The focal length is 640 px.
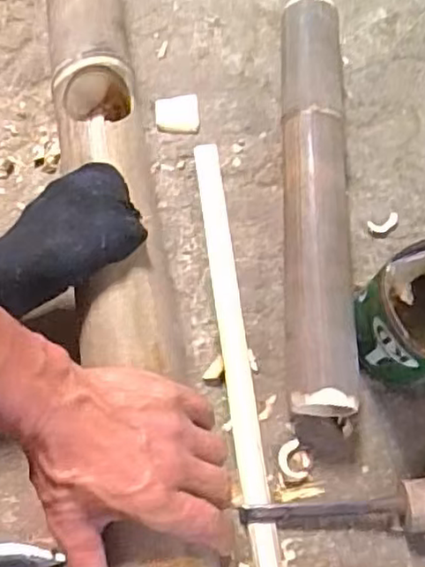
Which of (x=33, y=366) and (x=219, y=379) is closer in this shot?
(x=33, y=366)

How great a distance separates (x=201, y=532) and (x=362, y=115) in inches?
17.88

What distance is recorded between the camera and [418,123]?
0.673 metres

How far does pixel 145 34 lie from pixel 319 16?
0.194 m

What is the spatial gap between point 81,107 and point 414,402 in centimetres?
39.9

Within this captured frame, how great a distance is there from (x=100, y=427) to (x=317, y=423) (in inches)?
9.00

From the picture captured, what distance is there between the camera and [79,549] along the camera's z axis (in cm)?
38.7

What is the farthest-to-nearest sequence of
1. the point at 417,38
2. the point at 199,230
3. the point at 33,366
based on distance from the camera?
1. the point at 417,38
2. the point at 199,230
3. the point at 33,366

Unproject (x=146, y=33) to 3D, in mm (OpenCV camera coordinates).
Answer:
(-74, -283, 702)

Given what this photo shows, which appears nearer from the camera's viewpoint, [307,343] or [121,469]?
[121,469]

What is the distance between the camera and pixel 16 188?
61.7 centimetres

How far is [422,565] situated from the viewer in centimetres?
52.9

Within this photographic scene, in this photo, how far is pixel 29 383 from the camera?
374mm

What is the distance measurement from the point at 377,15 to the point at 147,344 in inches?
19.69

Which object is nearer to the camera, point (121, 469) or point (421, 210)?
point (121, 469)

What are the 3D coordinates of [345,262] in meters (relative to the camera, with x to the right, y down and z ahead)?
(0.112, -0.019, 0.552)

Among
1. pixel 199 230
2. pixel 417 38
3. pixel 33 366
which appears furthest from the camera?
pixel 417 38

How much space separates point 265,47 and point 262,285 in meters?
0.277

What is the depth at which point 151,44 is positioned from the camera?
0.697 m

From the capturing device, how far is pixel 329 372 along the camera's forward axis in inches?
21.11

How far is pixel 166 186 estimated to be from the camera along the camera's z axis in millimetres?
633

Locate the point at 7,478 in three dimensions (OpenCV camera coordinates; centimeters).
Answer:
(-16.6, 15.6, 52.7)

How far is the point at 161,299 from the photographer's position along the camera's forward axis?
483mm
